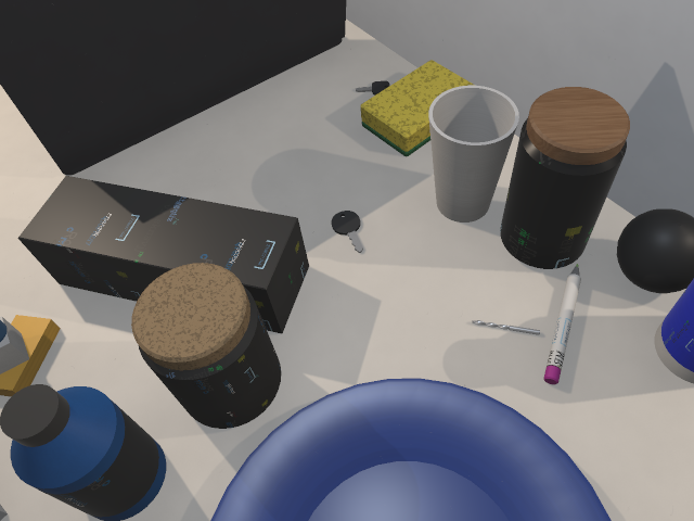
Q: Would you say the jar at <207, 344> sits under 800 millimeters away from the camera?
A: yes
Q: How far away does the spot at pixel <467, 248> sit from the point where this was shot (millimetres)?
A: 502
Q: Tell me how far into the scene the key at <348, 227> sits, measured from the camera. In millimetres, please.
A: 523
Q: How far does the spot at pixel <255, 265> lie from the point of view of this shot (millimetres)?
A: 426
Q: Give me the range from the camera to the spot at pixel <400, 90>. In millimetres, please.
A: 588
Q: Could you estimate how far the spot at pixel <681, 257> is from the camera (millimetres)?
A: 411
Q: Can you tell if the spot at pixel <77, 486> is closer to the camera than the spot at pixel <61, 508>?
A: yes
Q: From the viewpoint of this shot, is the spot at pixel <89, 488> under 640 millimeters away?
A: yes
